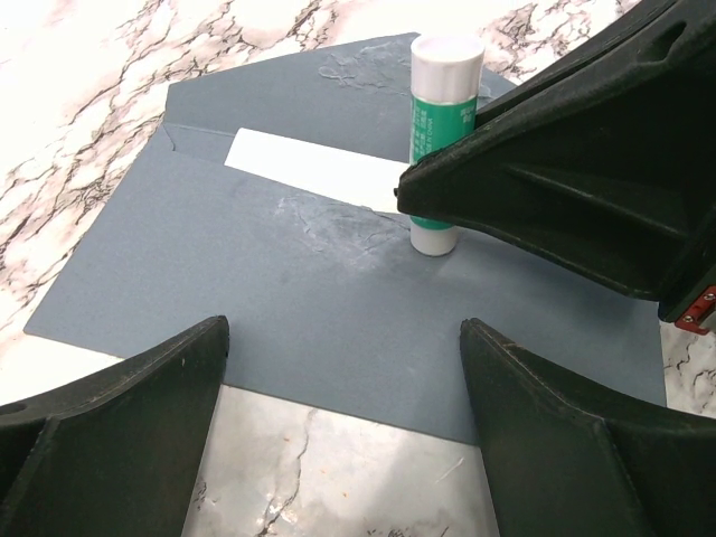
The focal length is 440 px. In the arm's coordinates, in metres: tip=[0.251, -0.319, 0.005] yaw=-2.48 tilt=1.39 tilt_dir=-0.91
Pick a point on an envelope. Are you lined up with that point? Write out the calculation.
Envelope: at (344, 318)
Spot straight below the gripper: (342, 334)
Gap right in the picture ≈ 0.001 m
Gap up in the picture ≈ 0.006 m
Picture right, in the arm's axes = (cos(yaw), sin(yaw)) = (cos(-2.48), sin(-2.48)) = (-0.789, -0.614)
Picture up, in the arm's axes = (-sin(yaw), cos(yaw)) = (0.614, -0.789)
Move = gap right × picture right + gap up × picture up = 0.001 × (-0.789, -0.614) + 0.006 × (0.614, -0.789) = (0.003, -0.005) m
Goal = tip + move = (0.251, -0.319) + (0.003, -0.005) = (0.254, -0.324) m
Distance to move = √(0.003² + (-0.005)²) = 0.006 m
Lined up (within 0.02 m)? 0.006 < 0.02, so yes
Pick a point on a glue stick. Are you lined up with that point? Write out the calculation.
Glue stick: at (445, 64)
Spot straight below the gripper: (342, 334)
Gap right in the picture ≈ 0.030 m
Gap up in the picture ≈ 0.045 m
Picture right, in the arm's axes = (cos(yaw), sin(yaw)) = (cos(-2.48), sin(-2.48)) = (-0.789, -0.614)
Picture up, in the arm's axes = (-sin(yaw), cos(yaw)) = (0.614, -0.789)
Move = gap right × picture right + gap up × picture up = 0.030 × (-0.789, -0.614) + 0.045 × (0.614, -0.789) = (0.004, -0.054) m
Goal = tip + move = (0.251, -0.319) + (0.004, -0.054) = (0.255, -0.373) m
Distance to move = √(0.004² + (-0.054)²) = 0.054 m
Lined up (within 0.02 m)? 0.054 ≥ 0.02, so no
